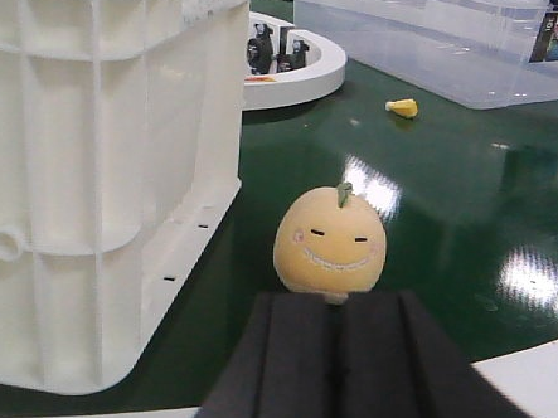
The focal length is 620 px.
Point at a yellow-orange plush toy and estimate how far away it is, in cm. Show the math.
Pixel: (330, 236)
Opposite edges: (280, 225), (384, 255)
Apparent size = sqrt((384 - 280)**2 + (255 - 225)**2) = 108 px
True size ~ 7.0 cm
Distance = focal length * true size / apparent size = 620 * 7.0 / 108 = 40.2 cm
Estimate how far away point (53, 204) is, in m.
0.275
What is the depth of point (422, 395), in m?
0.085
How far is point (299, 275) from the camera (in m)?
0.387
